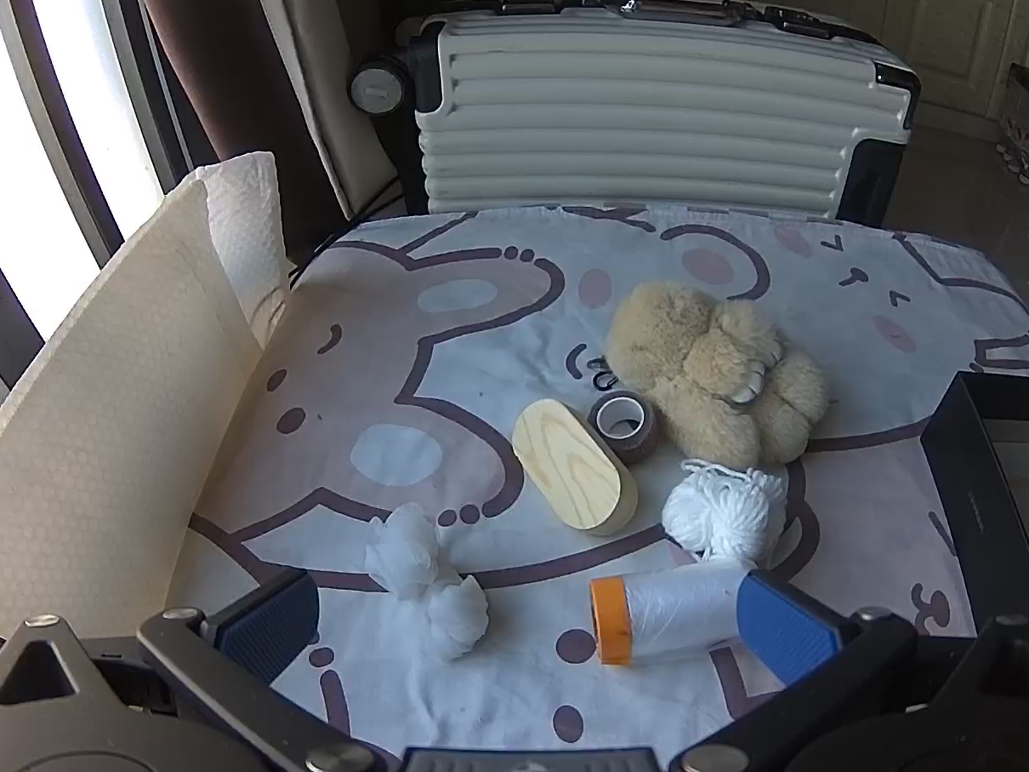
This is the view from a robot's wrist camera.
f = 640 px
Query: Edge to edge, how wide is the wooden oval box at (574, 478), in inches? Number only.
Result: 1.9
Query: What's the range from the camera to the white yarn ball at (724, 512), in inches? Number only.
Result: 12.8
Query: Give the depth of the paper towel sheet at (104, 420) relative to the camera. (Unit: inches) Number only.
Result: 12.8
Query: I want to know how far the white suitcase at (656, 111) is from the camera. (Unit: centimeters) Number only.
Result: 50.5
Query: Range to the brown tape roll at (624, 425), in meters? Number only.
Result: 0.390
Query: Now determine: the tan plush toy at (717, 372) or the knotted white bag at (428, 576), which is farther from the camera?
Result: tan plush toy
